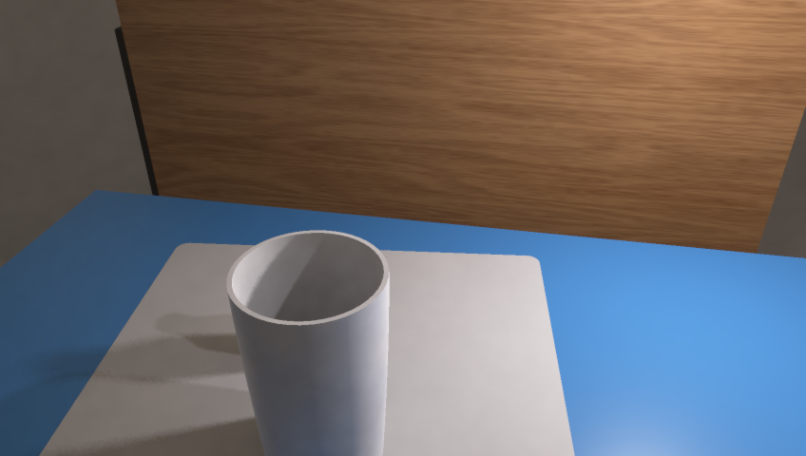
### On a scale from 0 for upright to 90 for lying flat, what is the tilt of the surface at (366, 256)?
Approximately 1°.

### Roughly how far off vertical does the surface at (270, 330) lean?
Approximately 1°.

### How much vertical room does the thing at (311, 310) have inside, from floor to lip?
Approximately 0.215 metres.

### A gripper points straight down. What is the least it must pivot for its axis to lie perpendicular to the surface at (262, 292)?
Approximately 89°.

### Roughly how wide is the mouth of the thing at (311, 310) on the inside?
Approximately 0.126 metres.

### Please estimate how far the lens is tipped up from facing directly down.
Approximately 58°.

